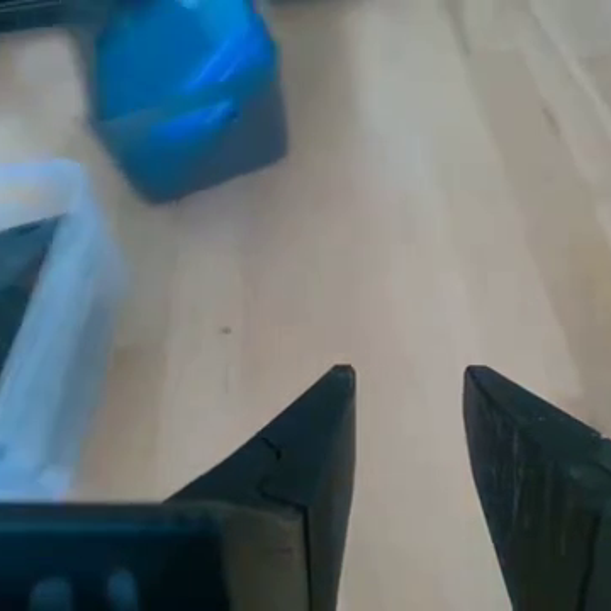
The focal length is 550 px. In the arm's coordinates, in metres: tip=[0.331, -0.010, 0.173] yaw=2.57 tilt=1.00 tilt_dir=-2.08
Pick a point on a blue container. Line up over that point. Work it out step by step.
Blue container: at (207, 150)
Going straight down, the gripper lands at: (410, 579)
Offset right in the picture ≈ -0.120 m
Offset up in the picture ≈ 0.262 m
Picture right, in the arm's axes = (cos(yaw), sin(yaw)) = (cos(2.57), sin(2.57)) = (-0.841, 0.541)
Picture up, in the arm's axes = (-sin(yaw), cos(yaw)) = (-0.541, -0.841)
Move = offset right × picture right + offset up × picture up = -0.120 × (-0.841, 0.541) + 0.262 × (-0.541, -0.841) = (-0.041, -0.285) m
Goal = tip + move = (0.331, -0.010) + (-0.041, -0.285) = (0.290, -0.295) m
Distance to move = √((-0.041)² + (-0.285)²) = 0.288 m
Lined up already (within 0.02 m)? 0.288 ≥ 0.02, so no
